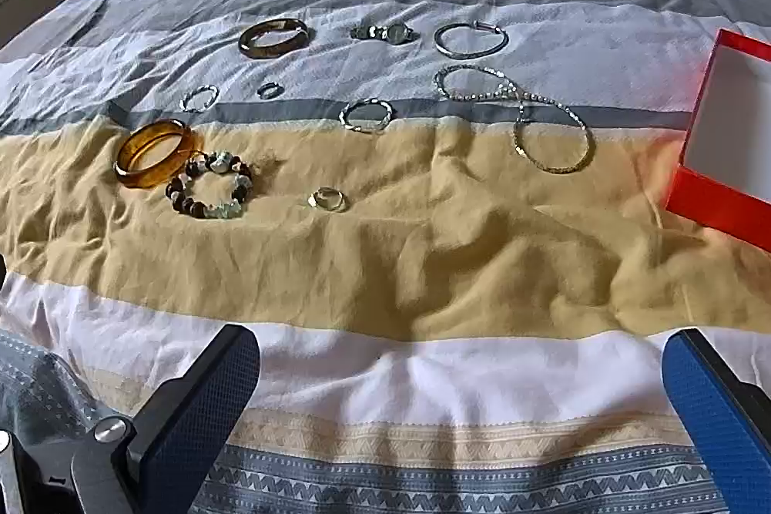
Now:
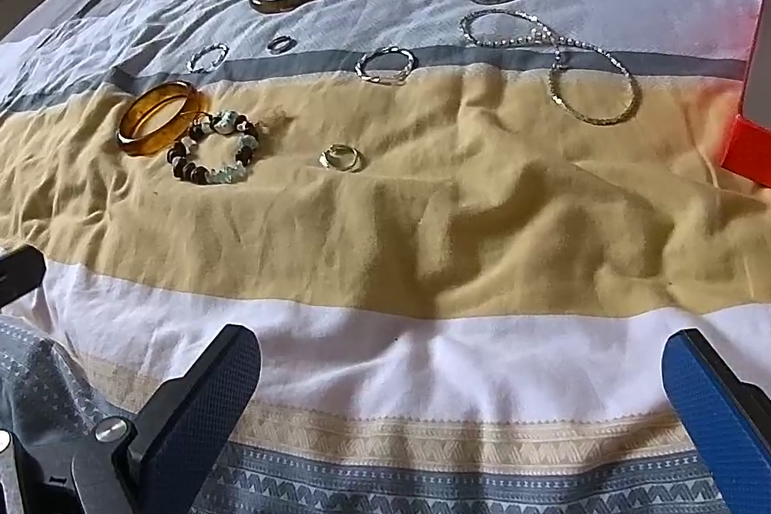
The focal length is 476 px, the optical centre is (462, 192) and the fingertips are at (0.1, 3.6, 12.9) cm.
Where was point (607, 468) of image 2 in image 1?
[562, 462]
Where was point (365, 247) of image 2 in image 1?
[352, 278]
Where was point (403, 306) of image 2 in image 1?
[385, 329]
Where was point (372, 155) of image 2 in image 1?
[355, 197]
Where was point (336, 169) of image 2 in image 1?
[323, 209]
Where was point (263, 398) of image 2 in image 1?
[263, 406]
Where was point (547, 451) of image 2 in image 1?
[510, 448]
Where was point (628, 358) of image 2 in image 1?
[580, 372]
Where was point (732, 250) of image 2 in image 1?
[673, 281]
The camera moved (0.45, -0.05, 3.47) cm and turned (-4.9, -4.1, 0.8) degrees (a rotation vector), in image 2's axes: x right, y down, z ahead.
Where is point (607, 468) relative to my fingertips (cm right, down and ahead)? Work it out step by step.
In image 1: (562, 462)
Lens distortion: noticeable, but triangulation still works here
Without the rotation = (562, 462) rotated by (4.9, 4.1, -0.8) degrees = (596, 413)
Shift in y = 413 - 468 = -55 px
Pixels from centre = 413 - 192 = 221 px
Depth = (focal length * move down - pixels from centre * move ahead) / shift = (476 * (-0.05) - 221 * 3.47) / (-55) = (-23.8 - 766.87) / (-55) = -790.67 / (-55) = 14.4 cm
Right of the camera ~ 5.2 cm
Down from the camera ~ 9.8 cm
From the fingertips = (right, down, depth) - fingertips = (5.2, 9.8, 14.4) - (0.1, 3.6, 12.9) = (5.1, 6.2, 1.5) cm
Would closing now pinch that exact spot? no
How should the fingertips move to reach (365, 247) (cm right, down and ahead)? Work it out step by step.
In image 1: (352, 278)
Lens distortion: too large to triangulate
Depth ~ 21.3 cm
Right of the camera = (x - centre x) * depth / focal length = (365 - 462) * 21.3 / 476 = -4.3 cm
Down from the camera = (y - centre y) * depth / focal length = (247 - 192) * 21.3 / 476 = 2.5 cm
From the fingertips = (right, down, depth) - fingertips = (-4.3, 2.5, 21.3) - (0.1, 3.6, 12.9) = (-4.4, -1.1, 8.4) cm
Would closing now pinch that exact spot? no
